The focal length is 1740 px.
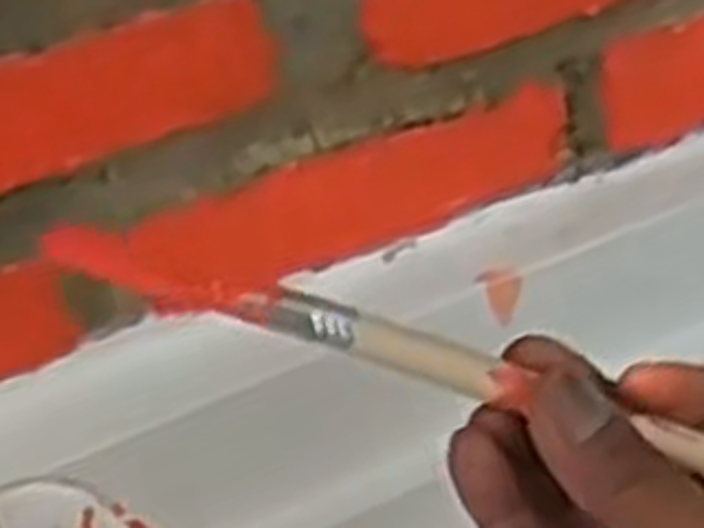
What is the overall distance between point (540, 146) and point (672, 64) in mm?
56

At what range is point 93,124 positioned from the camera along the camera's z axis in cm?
50.4

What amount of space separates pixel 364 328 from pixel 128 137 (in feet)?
0.429

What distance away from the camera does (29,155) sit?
50.1 centimetres

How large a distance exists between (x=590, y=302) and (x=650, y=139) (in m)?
0.172

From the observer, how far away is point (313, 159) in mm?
546

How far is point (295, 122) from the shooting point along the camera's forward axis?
0.536 meters

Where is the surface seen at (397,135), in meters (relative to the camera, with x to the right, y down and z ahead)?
(0.015, -0.041, 0.558)

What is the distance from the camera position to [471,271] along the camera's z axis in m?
0.587

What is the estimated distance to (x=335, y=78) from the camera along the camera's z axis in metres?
0.533

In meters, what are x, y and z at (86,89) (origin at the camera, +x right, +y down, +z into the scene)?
(-0.073, -0.049, 0.496)

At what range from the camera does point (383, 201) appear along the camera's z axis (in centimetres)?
56.6

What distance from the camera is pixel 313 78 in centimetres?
52.8

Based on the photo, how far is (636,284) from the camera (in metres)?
0.757

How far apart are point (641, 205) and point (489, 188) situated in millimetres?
59

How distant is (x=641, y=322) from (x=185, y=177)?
299 mm

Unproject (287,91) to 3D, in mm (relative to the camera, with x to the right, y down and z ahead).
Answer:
(-19, -52, 526)

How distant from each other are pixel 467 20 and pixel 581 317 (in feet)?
0.819
